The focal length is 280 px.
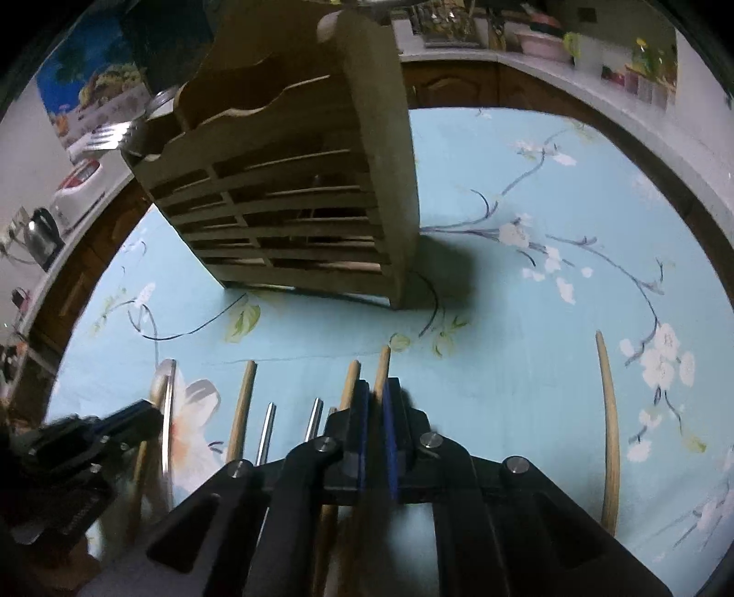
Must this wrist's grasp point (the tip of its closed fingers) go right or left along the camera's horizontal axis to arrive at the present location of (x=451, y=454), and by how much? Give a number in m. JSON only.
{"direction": "right", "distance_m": 0.022}

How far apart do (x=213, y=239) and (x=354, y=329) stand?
0.328 feet

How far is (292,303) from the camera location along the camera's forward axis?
0.169 meters

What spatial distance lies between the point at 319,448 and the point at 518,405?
87mm

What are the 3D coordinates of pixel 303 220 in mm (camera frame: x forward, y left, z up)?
(118, 31, 42)

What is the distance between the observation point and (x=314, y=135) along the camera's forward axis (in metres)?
0.079

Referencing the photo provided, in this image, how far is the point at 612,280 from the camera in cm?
12.9

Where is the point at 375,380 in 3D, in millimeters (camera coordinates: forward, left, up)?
(131, -1, -31)

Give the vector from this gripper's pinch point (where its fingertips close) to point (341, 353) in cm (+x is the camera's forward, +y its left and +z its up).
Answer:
(1.4, 1.7, 1.7)

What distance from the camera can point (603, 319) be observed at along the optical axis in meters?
0.119

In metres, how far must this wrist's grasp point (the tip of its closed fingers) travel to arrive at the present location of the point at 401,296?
0.053

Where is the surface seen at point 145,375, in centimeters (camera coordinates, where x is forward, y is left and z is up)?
(16.3, 17.7, -4.7)

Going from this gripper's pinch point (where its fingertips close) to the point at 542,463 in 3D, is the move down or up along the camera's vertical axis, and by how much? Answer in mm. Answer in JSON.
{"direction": "down", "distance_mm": 26}

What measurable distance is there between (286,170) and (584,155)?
1.058 ft

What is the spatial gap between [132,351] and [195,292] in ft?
0.283

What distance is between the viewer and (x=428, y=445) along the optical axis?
0.259 ft

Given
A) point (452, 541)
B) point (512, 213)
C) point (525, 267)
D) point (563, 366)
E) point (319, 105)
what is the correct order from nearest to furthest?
1. point (452, 541)
2. point (319, 105)
3. point (563, 366)
4. point (525, 267)
5. point (512, 213)

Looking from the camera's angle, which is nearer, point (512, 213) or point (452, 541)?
point (452, 541)

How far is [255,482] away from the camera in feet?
0.217

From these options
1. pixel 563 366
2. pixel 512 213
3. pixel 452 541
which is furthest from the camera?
pixel 512 213

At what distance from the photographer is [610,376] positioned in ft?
0.334

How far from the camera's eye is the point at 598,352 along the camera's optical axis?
4.35 inches

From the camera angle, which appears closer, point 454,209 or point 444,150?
point 454,209

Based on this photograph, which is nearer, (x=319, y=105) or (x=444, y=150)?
(x=319, y=105)

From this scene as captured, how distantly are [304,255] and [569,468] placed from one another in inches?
6.35

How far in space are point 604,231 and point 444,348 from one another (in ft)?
0.527

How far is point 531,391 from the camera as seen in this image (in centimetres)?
11.1
